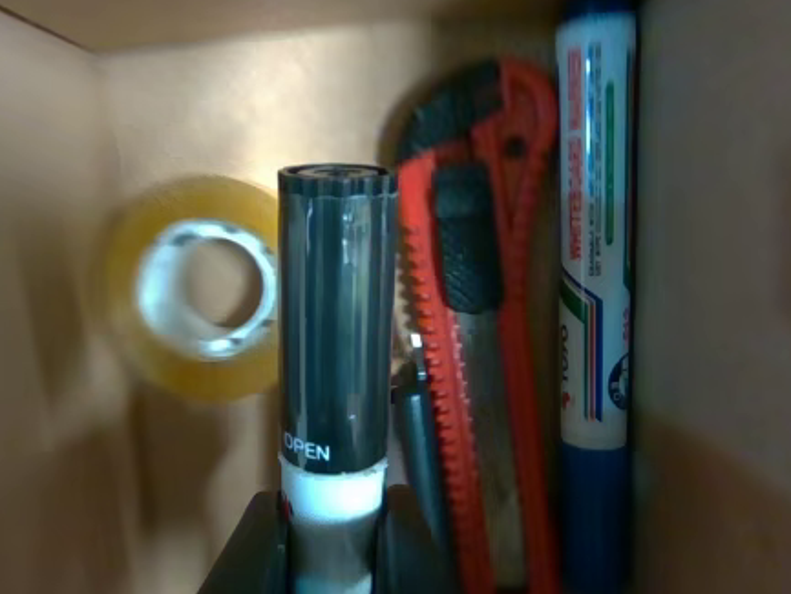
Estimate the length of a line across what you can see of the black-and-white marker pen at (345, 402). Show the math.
Physical span ≈ 1.3 cm
Endpoints: (284, 402), (388, 402)
Span in pixels = 388 - 284 = 104 px
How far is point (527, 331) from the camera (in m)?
0.14
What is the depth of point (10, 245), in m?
0.12
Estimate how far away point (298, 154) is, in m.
0.15
